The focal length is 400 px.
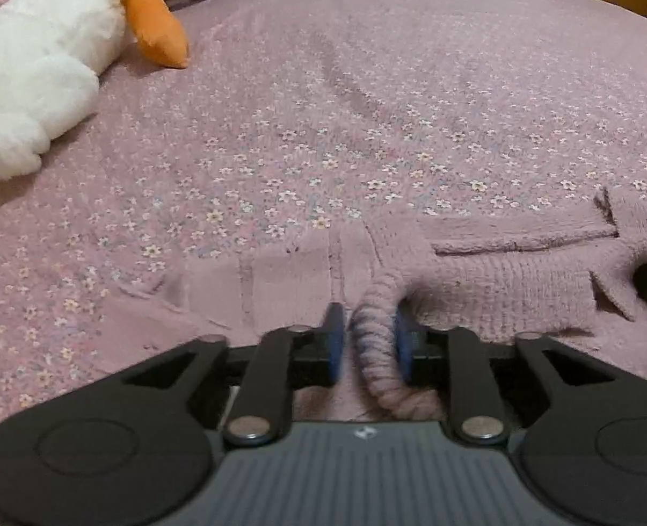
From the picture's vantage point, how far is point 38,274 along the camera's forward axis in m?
0.226

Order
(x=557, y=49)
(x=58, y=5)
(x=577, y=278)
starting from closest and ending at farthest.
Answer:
(x=577, y=278) → (x=58, y=5) → (x=557, y=49)

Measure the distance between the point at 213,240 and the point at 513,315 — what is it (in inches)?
6.67

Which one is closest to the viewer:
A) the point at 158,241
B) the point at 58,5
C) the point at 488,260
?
the point at 488,260

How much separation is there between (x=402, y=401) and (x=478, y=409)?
6.3cm

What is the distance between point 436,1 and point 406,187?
2.383ft

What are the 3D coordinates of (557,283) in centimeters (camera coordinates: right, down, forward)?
(10.7, 1.2, 16.3)

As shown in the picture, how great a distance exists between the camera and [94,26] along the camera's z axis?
40.5 centimetres

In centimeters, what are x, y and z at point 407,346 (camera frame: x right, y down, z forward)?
(2.3, 2.3, 10.6)

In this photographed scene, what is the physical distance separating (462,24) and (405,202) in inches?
20.05

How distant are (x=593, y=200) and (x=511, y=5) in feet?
2.671

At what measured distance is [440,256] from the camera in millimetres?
208

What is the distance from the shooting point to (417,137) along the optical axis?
0.986ft

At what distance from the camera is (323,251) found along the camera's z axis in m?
0.212

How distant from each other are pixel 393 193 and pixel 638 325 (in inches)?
6.65

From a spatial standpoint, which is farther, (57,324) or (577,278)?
(57,324)

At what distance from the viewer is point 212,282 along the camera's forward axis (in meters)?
0.202

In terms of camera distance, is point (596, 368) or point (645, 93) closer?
point (596, 368)

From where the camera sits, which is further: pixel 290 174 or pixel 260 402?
pixel 290 174

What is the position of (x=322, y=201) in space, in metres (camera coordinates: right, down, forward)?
(-0.001, -0.039, 0.253)

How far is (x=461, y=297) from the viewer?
6.46 inches

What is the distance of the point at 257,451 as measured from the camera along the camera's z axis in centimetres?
5.9

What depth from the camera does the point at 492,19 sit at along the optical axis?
1.954 feet
